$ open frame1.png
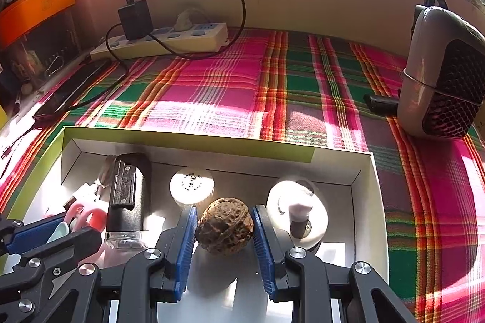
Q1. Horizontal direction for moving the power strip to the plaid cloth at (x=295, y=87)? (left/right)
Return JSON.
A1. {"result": "right"}

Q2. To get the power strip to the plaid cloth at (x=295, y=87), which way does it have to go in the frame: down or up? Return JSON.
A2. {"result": "down"}

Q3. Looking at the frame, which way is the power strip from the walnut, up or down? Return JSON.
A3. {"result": "up"}

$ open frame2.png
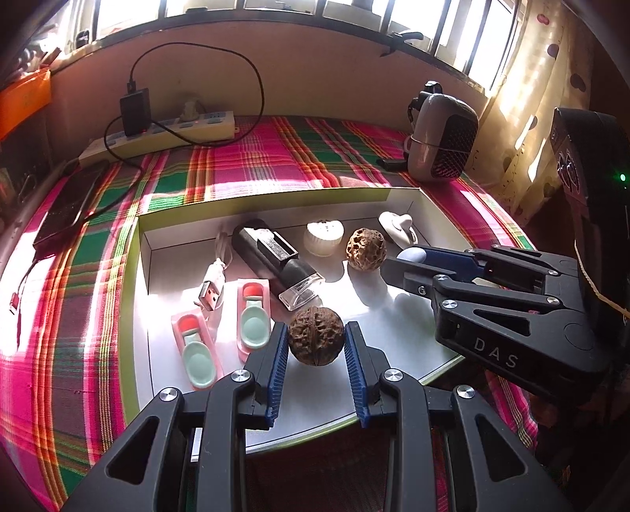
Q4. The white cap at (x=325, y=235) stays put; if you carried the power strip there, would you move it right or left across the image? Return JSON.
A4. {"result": "right"}

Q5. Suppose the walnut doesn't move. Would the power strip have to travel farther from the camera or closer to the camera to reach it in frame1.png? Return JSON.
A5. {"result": "closer"}

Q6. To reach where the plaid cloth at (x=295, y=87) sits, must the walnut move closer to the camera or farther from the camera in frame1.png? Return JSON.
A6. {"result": "farther"}

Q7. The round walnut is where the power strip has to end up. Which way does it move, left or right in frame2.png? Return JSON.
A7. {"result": "right"}

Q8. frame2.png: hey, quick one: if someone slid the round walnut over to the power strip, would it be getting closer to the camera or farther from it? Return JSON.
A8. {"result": "farther"}

